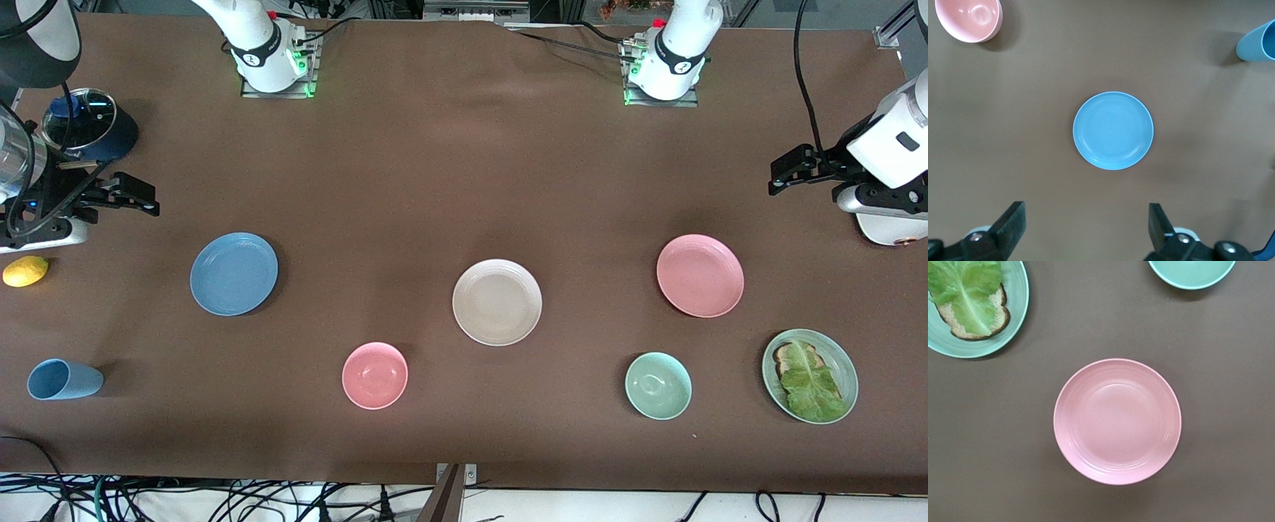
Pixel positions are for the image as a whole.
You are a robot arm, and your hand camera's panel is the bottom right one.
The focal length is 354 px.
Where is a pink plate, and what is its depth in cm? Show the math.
Position in the image: (1117, 421)
Opposite edges: (1053, 422), (1181, 422)
Size in pixels = 1181 - 1053 = 128 px
Actual size ≈ 19.7 cm
Distance from the camera = focal length × actual size / size in pixels = 354 × 19.7 / 128 = 54.5 cm
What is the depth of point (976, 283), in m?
0.505
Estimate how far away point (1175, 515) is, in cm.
59.3
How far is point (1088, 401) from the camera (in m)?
0.559
